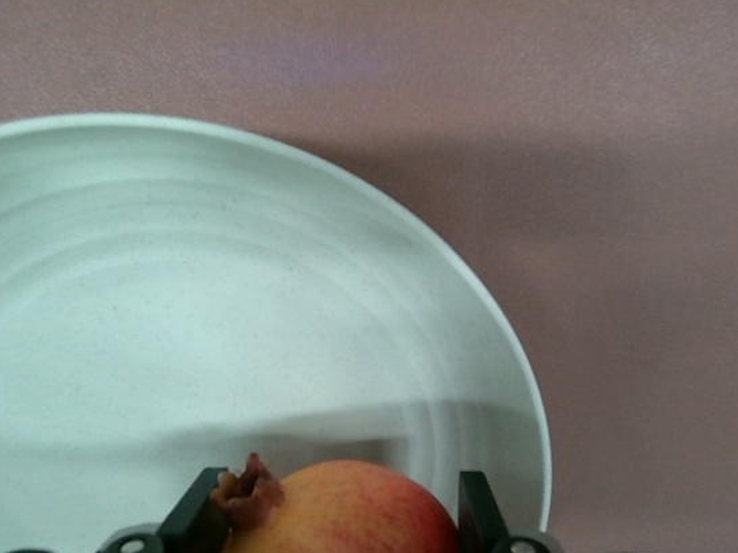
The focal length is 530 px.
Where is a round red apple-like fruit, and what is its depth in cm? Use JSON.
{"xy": [343, 541], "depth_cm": 12.2}
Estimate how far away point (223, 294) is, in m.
0.157
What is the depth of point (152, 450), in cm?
16.9
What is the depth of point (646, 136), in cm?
15.9
